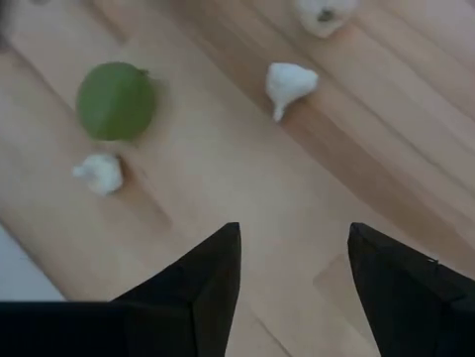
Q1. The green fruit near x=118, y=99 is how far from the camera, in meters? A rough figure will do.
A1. 0.23 meters

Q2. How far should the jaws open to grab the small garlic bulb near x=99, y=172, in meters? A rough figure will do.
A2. 0.03 meters

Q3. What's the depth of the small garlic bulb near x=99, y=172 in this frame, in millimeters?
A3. 243 millimeters

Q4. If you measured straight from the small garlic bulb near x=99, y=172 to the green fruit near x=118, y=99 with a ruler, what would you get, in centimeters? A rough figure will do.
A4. 6 centimeters

